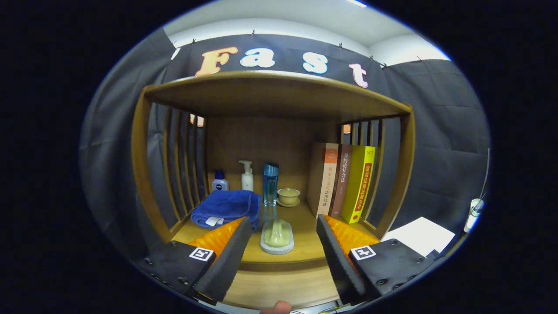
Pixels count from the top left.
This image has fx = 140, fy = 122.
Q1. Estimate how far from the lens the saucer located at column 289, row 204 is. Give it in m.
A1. About 0.532 meters from the camera.

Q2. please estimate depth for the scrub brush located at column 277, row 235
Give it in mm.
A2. Its depth is about 288 millimeters.

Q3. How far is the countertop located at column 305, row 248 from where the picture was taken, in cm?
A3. 28.9 centimeters or so.

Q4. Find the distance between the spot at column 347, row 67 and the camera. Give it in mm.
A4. 823 millimeters from the camera.

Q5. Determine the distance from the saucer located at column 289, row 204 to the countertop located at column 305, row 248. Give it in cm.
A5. roughly 25.2 centimeters

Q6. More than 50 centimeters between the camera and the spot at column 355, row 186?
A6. no

